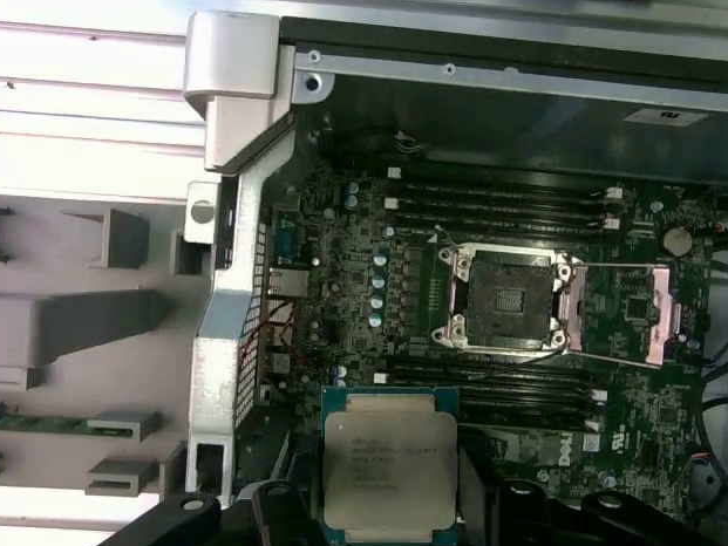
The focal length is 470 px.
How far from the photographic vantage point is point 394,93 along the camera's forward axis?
0.19 meters

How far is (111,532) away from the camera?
1.091 ft

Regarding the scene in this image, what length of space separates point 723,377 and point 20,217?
1.724ft

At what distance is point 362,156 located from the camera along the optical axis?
12.69 inches

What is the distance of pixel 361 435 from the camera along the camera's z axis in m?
0.15

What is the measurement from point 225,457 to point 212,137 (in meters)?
0.12

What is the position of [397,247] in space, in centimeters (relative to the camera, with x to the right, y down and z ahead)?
(2.3, -1.7, 32.3)

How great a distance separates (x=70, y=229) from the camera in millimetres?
327

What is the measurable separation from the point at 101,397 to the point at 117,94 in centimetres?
22.0

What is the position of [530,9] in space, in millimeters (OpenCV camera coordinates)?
(123, -195, 343)

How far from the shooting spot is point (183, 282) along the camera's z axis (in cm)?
33.0

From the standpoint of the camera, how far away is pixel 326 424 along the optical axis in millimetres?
148

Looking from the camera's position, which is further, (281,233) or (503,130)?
(281,233)

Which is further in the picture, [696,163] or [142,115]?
[142,115]

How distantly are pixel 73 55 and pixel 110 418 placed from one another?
26.2cm

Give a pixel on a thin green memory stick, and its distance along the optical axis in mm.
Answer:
(35, 424), 312 mm

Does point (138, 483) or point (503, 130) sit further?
point (138, 483)

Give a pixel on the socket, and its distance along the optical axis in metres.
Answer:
[507,299], 0.322 metres

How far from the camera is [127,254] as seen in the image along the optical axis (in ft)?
1.02

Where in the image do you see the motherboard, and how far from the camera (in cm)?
(341, 307), 32.2 cm
